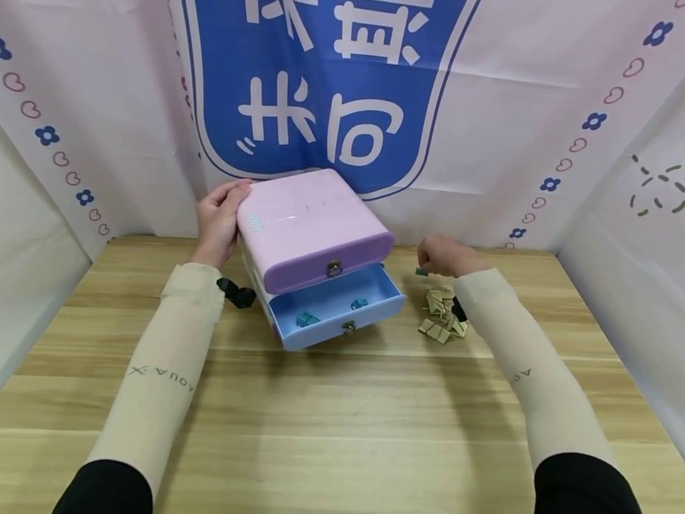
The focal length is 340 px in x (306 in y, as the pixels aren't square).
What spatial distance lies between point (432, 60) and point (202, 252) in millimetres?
447

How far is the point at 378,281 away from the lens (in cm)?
59.8

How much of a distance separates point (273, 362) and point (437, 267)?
1.063ft

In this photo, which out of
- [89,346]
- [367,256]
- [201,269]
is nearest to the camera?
[201,269]

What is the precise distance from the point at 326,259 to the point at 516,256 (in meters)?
0.544

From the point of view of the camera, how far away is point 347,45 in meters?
0.468

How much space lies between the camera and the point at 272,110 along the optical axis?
541 mm

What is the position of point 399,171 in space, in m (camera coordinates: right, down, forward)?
(0.104, -0.173, 0.628)

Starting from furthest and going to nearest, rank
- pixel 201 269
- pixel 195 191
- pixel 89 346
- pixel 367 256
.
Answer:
pixel 195 191, pixel 89 346, pixel 367 256, pixel 201 269

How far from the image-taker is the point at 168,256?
721 mm

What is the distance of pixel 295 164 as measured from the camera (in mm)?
632

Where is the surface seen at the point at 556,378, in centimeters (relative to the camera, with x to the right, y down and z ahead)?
(23.3, 14.6, 37.6)

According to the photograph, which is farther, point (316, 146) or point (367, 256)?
point (316, 146)

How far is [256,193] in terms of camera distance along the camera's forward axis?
53.0 cm

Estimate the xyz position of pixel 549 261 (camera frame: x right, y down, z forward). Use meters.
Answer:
(0.469, 0.013, 0.786)

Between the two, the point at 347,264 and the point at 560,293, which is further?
the point at 560,293

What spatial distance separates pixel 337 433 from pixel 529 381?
0.894 ft

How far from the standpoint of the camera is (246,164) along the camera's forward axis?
0.612 m

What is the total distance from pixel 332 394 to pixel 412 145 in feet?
1.571

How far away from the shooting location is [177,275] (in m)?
0.440

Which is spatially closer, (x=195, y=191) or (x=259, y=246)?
(x=259, y=246)

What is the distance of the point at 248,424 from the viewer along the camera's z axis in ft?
1.627

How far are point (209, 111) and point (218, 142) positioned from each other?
0.056 meters
